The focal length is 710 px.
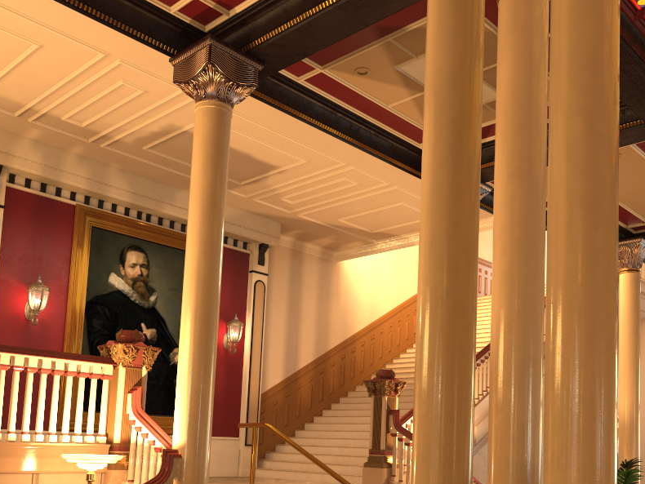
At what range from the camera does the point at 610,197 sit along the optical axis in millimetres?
3571

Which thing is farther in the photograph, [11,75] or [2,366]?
[11,75]

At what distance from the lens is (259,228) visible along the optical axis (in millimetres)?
13385

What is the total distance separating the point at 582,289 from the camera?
343cm

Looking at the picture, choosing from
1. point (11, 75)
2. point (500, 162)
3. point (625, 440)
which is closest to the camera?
point (500, 162)

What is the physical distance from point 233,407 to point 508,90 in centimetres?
909

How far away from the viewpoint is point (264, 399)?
1353 cm

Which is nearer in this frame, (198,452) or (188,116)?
(198,452)

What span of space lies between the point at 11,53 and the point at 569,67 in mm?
6679

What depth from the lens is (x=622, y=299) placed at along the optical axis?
12361mm

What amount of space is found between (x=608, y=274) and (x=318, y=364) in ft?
38.2

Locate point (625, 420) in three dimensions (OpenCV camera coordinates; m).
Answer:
(5.26, 3.03, 11.71)

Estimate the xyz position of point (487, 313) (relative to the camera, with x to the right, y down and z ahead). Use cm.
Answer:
(414, 178, 1767)

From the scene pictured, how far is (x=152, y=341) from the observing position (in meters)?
11.8

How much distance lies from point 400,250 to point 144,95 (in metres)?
9.32

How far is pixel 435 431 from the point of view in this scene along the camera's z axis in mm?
3807

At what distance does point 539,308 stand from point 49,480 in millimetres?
4870

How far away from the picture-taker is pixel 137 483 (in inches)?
271

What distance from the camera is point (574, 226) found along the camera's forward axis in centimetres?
354

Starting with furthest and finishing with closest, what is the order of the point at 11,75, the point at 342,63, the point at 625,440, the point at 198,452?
1. the point at 625,440
2. the point at 11,75
3. the point at 342,63
4. the point at 198,452

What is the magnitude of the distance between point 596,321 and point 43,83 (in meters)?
7.65

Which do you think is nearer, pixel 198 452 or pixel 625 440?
pixel 198 452

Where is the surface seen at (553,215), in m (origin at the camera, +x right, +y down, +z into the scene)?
(1.17, -0.13, 3.65)
